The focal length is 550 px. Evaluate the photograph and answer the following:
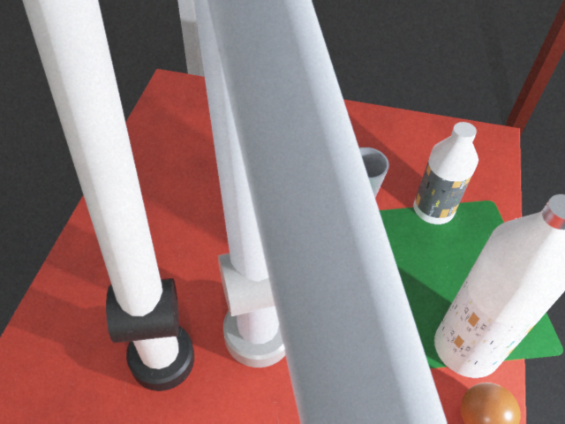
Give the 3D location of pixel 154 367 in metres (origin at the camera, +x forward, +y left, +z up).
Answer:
(0.701, 0.165, -0.199)

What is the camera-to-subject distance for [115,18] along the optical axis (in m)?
2.48

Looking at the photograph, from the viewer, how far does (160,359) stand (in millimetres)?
684

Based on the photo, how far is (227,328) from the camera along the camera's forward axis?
742mm

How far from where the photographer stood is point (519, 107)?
197.0 centimetres

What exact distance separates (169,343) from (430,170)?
1.470 ft

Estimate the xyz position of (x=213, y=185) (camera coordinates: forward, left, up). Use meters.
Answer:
(0.937, 0.118, 0.044)

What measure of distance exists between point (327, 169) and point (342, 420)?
100mm

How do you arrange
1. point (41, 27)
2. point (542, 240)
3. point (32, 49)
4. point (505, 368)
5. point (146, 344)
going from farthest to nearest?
point (32, 49) → point (505, 368) → point (146, 344) → point (542, 240) → point (41, 27)

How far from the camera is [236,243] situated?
585mm

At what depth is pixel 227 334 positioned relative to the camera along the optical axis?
0.74m

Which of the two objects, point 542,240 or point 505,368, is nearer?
point 542,240

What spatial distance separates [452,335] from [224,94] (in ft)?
1.43

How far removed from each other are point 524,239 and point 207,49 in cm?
35.3

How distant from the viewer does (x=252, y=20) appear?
27.1 cm

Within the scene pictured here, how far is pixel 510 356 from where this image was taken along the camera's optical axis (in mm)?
768

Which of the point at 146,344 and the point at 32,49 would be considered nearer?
the point at 146,344
